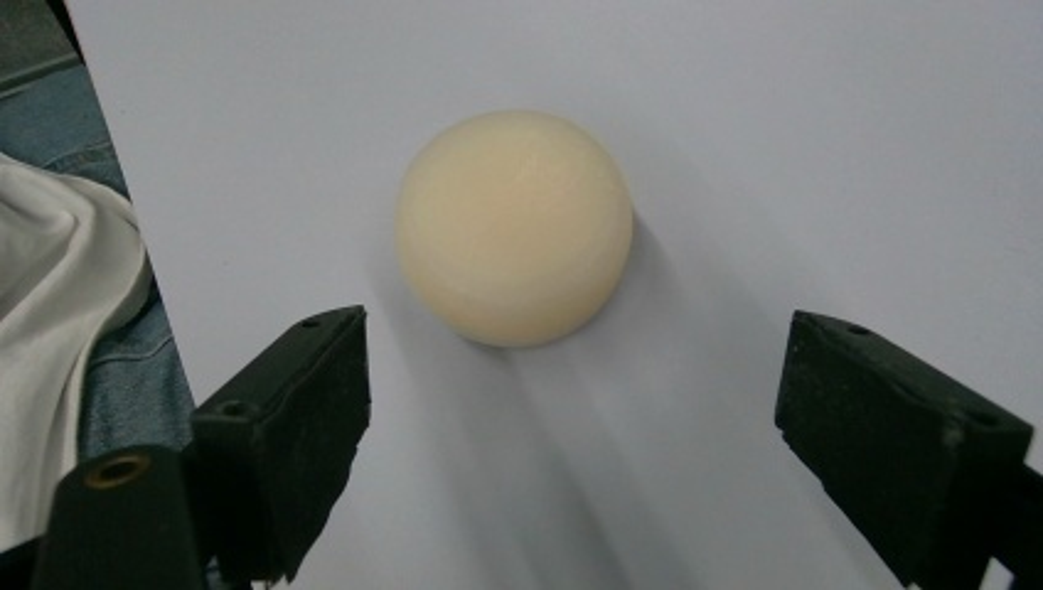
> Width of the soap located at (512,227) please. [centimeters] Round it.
About 7 cm.
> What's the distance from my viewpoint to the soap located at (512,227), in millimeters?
About 132 mm.
